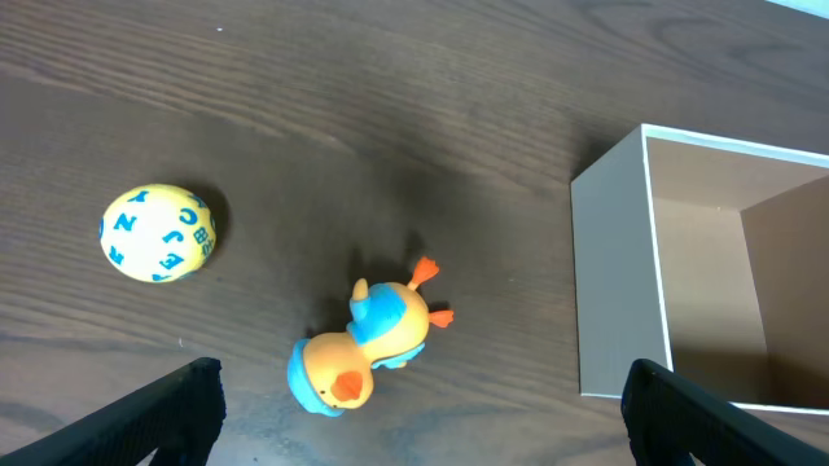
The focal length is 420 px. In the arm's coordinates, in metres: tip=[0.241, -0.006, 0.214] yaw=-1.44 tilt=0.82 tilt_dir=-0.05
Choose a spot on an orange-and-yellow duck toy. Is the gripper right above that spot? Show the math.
Orange-and-yellow duck toy: pixel (334, 357)
Where the gripper would land: (362, 384)
Offset right in the image ≈ -0.018 m
Offset up in the image ≈ 0.015 m
Image right, in the arm's axes = (cos(yaw), sin(yaw)) = (cos(-1.44), sin(-1.44)) = (0.130, -0.991)
Image up, in the arm's axes = (-sin(yaw), cos(yaw)) = (0.991, 0.130)
Move = offset right × image right + offset up × image up = -0.018 × (0.130, -0.991) + 0.015 × (0.991, 0.130) = (0.013, 0.020) m
Goal = tip + move = (0.241, -0.006) + (0.013, 0.020) = (0.254, 0.014) m
Distance to move = √(0.013² + 0.020²) = 0.024 m
Lined up (within 0.02 m)? 0.024 ≥ 0.02, so no
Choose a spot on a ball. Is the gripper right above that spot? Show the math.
Ball: pixel (157, 231)
Where the gripper would land: (362, 384)
Offset right in the image ≈ -0.129 m
Offset up in the image ≈ 0.086 m
Image right, in the arm's axes = (cos(yaw), sin(yaw)) = (cos(-1.44), sin(-1.44)) = (0.130, -0.991)
Image up, in the arm's axes = (-sin(yaw), cos(yaw)) = (0.991, 0.130)
Move = offset right × image right + offset up × image up = -0.129 × (0.130, -0.991) + 0.086 × (0.991, 0.130) = (0.068, 0.139) m
Goal = tip + move = (0.241, -0.006) + (0.068, 0.139) = (0.309, 0.133) m
Distance to move = √(0.068² + 0.139²) = 0.155 m
Lined up (within 0.02 m)? 0.155 ≥ 0.02, so no
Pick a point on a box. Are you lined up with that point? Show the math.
Box: pixel (701, 206)
Where the gripper would land: (362, 384)
Offset right in the image ≈ 0.319 m
Offset up in the image ≈ 0.163 m
Image right, in the arm's axes = (cos(yaw), sin(yaw)) = (cos(-1.44), sin(-1.44)) = (0.130, -0.991)
Image up, in the arm's axes = (-sin(yaw), cos(yaw)) = (0.991, 0.130)
Move = offset right × image right + offset up × image up = 0.319 × (0.130, -0.991) + 0.163 × (0.991, 0.130) = (0.203, -0.295) m
Goal = tip + move = (0.241, -0.006) + (0.203, -0.295) = (0.444, -0.301) m
Distance to move = √(0.203² + (-0.295)²) = 0.358 m
Lined up (within 0.02 m)? 0.358 ≥ 0.02, so no
